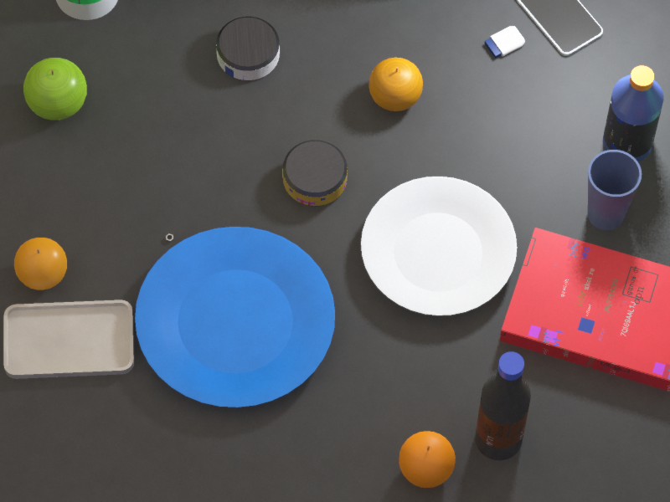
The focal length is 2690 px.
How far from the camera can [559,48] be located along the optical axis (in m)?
3.650

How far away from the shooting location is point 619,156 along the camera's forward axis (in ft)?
11.369

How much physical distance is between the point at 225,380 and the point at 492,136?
50.3 cm

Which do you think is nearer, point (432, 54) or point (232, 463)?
point (232, 463)

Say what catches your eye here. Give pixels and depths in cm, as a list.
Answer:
- tray (69, 339): 345.0 cm

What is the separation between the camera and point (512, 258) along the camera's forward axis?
3487 millimetres

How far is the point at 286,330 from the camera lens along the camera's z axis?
345.9 centimetres

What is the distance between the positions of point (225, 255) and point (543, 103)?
485 mm

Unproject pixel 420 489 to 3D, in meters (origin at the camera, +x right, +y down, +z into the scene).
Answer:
(0.106, 0.299, 3.366)

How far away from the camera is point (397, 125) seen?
3.601 metres

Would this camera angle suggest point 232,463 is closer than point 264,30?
Yes

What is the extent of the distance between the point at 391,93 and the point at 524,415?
0.517 m

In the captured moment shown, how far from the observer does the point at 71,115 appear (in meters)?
3.602

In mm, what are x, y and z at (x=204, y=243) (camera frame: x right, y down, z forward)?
(-169, -10, 3499)

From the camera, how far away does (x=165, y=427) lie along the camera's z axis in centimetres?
340.0

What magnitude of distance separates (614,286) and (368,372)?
0.336m

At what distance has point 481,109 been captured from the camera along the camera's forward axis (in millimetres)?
3614
